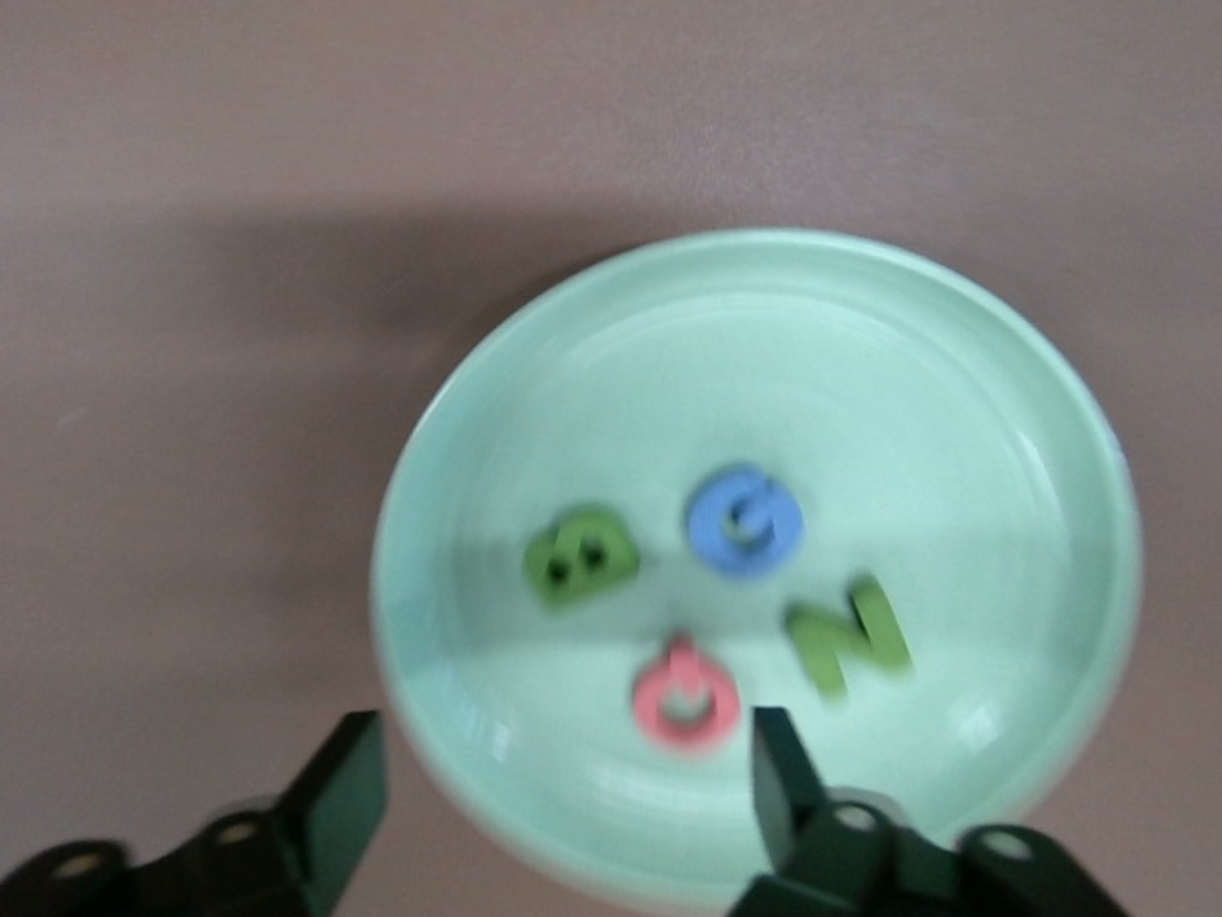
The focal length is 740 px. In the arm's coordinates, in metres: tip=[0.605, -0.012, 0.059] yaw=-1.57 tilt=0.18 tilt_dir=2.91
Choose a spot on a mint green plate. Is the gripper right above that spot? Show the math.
Mint green plate: pixel (948, 457)
Where the gripper would land: (584, 610)
Offset right in the picture ≈ 0.099 m
Offset up in the picture ≈ 0.047 m
Picture right, in the arm's axes = (cos(yaw), sin(yaw)) = (cos(-1.57), sin(-1.57)) = (0.001, -1.000)
Picture up, in the arm's axes = (-sin(yaw), cos(yaw)) = (1.000, 0.001)
Move = offset right × picture right + offset up × picture up = 0.099 × (0.001, -1.000) + 0.047 × (1.000, 0.001) = (0.047, -0.099) m
Goal = tip + move = (0.605, -0.012) + (0.047, -0.099) = (0.652, -0.111) m
Length of the move = √(0.047² + (-0.099)²) = 0.110 m
Lined up (within 0.02 m)? 0.110 ≥ 0.02, so no
